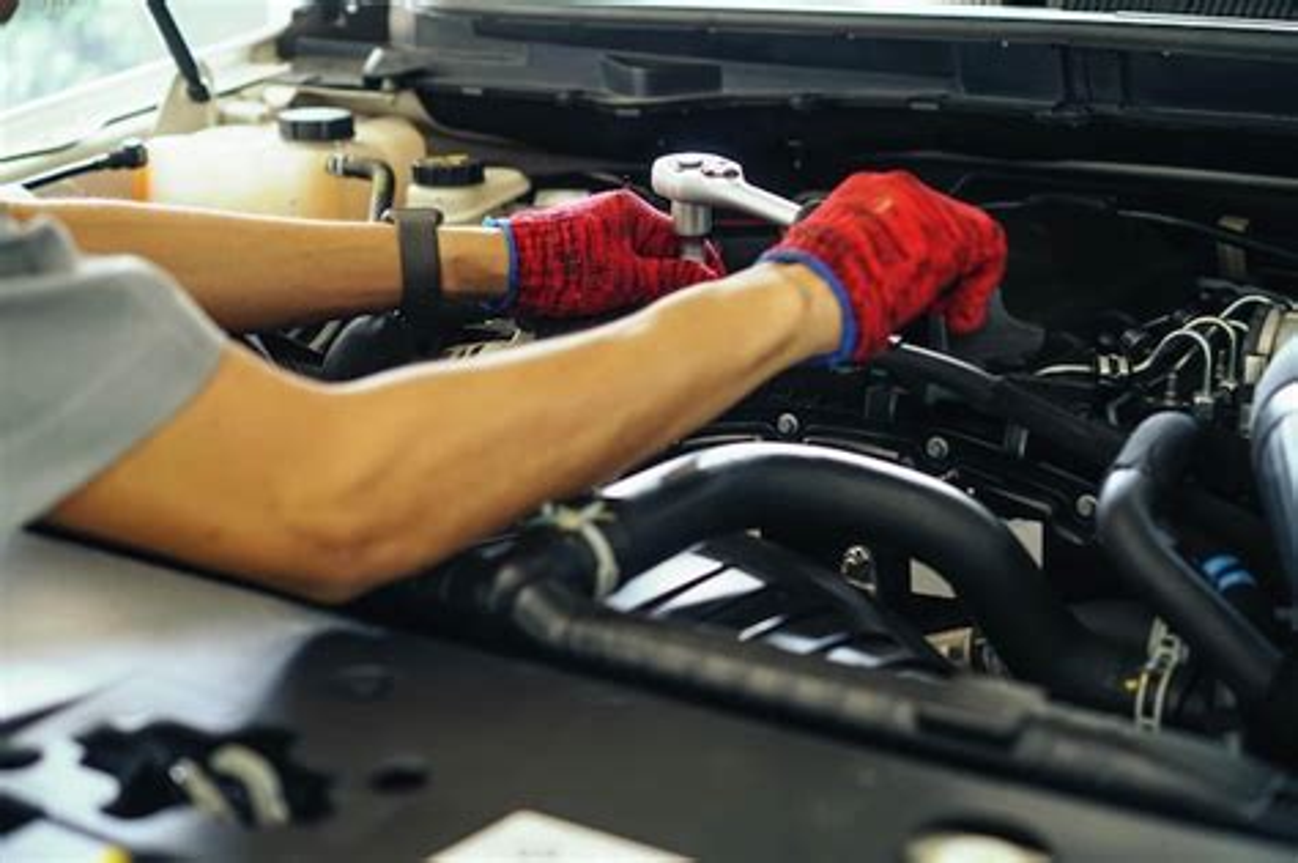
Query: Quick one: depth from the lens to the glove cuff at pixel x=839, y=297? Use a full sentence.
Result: The glove cuff at pixel x=839, y=297 has a depth from the camera of 1.66 m.
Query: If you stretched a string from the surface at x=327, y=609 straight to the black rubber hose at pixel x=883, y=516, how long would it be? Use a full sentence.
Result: The segment joining the surface at x=327, y=609 and the black rubber hose at pixel x=883, y=516 has a length of 0.31 m.
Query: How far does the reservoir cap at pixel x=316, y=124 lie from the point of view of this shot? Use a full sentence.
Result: Along the camera's viewing axis, the reservoir cap at pixel x=316, y=124 is 2.27 m out.
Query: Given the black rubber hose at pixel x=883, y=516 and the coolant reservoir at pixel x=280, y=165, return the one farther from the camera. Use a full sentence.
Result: Of the black rubber hose at pixel x=883, y=516 and the coolant reservoir at pixel x=280, y=165, the one with the larger depth is the coolant reservoir.
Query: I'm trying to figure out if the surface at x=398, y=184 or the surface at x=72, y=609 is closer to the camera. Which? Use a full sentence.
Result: In the depth comparison of the surface at x=398, y=184 and the surface at x=72, y=609, the closer one is the surface at x=72, y=609.
